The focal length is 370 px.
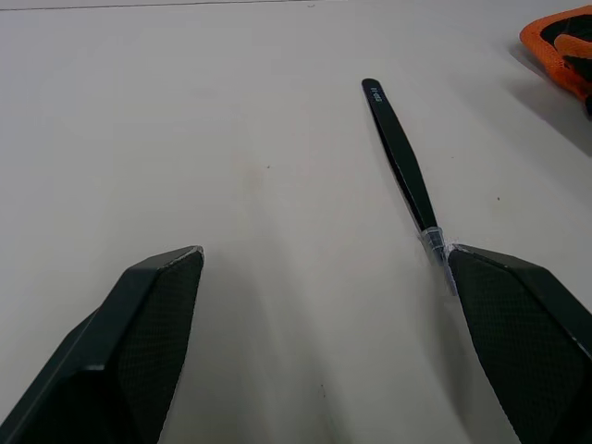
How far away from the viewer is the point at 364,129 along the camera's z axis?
0.491 feet

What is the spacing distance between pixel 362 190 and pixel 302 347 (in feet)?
0.195

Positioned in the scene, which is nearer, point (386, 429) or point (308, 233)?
point (386, 429)

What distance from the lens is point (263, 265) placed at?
0.352ft

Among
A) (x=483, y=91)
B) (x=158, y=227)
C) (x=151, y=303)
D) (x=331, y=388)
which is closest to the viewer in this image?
(x=151, y=303)

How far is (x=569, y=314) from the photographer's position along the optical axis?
61 millimetres

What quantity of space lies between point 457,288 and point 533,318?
0.117 ft

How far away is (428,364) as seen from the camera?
0.091 metres

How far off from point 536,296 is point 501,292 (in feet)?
0.035

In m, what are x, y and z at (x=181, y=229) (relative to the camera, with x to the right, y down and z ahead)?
(-0.036, 0.003, 0.113)

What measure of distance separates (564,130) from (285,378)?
16.1 centimetres

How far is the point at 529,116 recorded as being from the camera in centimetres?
16.6

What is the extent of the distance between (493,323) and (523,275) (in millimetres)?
15

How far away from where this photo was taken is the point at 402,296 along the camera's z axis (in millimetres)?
104

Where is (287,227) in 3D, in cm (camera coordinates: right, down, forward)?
(-0.3, 0.2, 11.7)

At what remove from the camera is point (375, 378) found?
0.293 ft

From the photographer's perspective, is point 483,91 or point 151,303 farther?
point 483,91

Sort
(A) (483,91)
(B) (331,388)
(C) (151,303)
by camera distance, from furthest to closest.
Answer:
(A) (483,91) → (B) (331,388) → (C) (151,303)

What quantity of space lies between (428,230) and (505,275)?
0.044 metres

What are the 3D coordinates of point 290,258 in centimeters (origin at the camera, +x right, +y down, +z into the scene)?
(-0.2, 1.1, 11.0)

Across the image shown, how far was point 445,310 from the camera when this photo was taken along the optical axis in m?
0.101

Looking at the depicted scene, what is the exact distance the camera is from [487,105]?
0.167 m
